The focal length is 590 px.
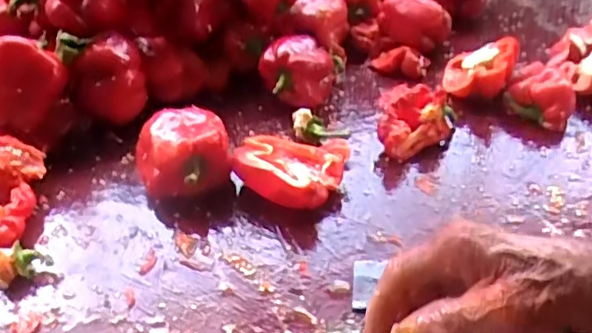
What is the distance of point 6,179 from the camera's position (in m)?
0.657

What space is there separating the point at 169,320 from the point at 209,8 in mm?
440

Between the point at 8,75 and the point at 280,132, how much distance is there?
32.7 centimetres

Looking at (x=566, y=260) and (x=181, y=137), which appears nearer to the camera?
(x=566, y=260)

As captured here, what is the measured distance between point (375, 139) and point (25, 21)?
20.58 inches

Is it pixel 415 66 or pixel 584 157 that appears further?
pixel 415 66

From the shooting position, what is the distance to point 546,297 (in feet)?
1.023

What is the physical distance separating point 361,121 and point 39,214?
0.402m

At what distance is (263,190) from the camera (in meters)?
0.650

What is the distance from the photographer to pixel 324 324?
0.539 meters

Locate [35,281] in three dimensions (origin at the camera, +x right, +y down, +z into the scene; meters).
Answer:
(-0.261, 0.115, 0.594)

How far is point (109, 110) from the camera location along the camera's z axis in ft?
2.476

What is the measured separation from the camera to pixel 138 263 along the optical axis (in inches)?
23.66

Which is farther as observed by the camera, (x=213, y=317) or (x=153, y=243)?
(x=153, y=243)

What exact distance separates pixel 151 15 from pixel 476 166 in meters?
0.466

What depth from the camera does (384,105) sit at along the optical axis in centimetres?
73.2

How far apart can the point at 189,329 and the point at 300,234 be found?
0.504ft

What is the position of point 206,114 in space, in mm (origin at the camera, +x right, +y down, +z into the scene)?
(-103, -60, 683)

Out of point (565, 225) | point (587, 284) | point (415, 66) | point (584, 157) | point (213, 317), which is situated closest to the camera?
point (587, 284)

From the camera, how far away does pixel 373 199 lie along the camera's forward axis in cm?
65.5

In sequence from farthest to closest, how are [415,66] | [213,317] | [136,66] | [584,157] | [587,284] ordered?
1. [415,66]
2. [136,66]
3. [584,157]
4. [213,317]
5. [587,284]

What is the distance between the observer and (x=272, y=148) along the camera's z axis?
0.685m

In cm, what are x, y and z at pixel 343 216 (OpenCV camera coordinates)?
(5.1, 5.4, 63.8)
